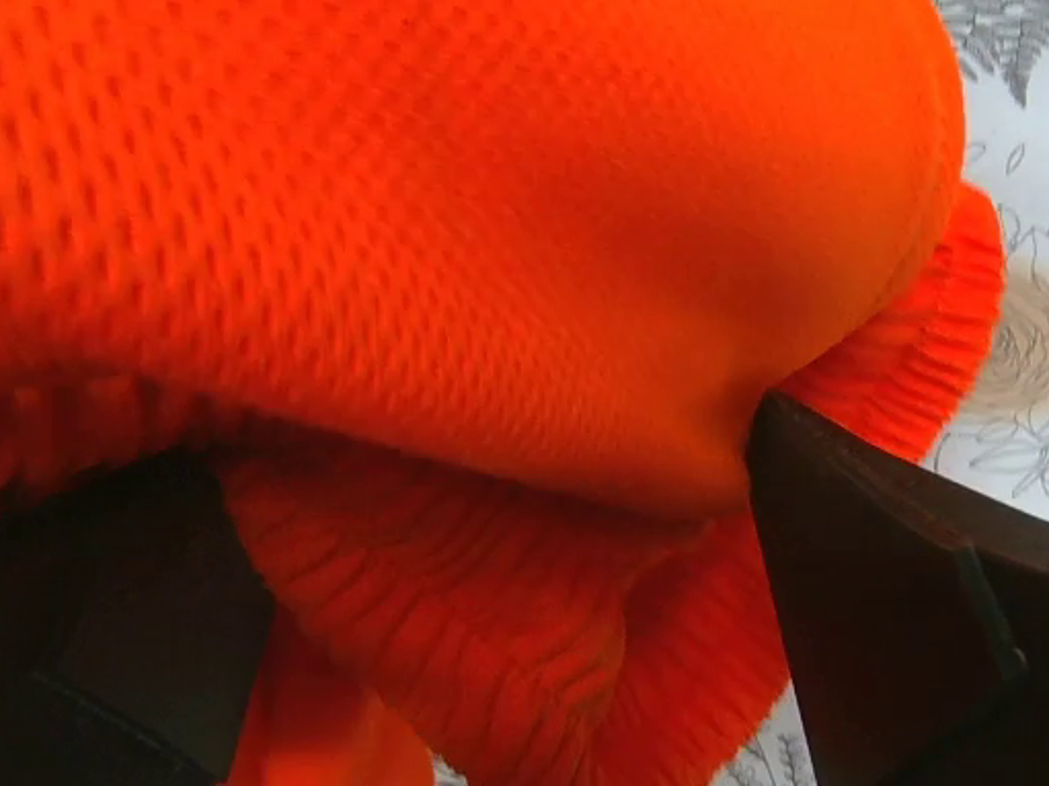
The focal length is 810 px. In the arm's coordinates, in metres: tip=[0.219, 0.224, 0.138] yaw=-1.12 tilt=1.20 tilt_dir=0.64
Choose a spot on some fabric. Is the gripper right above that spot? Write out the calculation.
Fabric: pixel (415, 159)
Spot straight below the gripper: (525, 406)
Gap right in the picture ~ 0.024 m, ignoring height (the point only appears left of the landing spot because of the viewpoint)
Gap up in the picture ~ 0.012 m
Picture right, in the arm's axes = (cos(yaw), sin(yaw)) = (cos(-1.12), sin(-1.12)) = (0.436, -0.900)
Picture up, in the arm's axes = (-sin(yaw), cos(yaw)) = (0.900, 0.436)
Move = gap right * picture right + gap up * picture up = 0.024 * (0.436, -0.900) + 0.012 * (0.900, 0.436) = (0.021, -0.016) m
Goal = tip + move = (0.219, 0.224) + (0.021, -0.016) = (0.240, 0.208) m
Distance to move = sqrt(0.021**2 + (-0.016)**2) = 0.026 m
Lined up (within 0.02 m)? 0.026 >= 0.02, so no
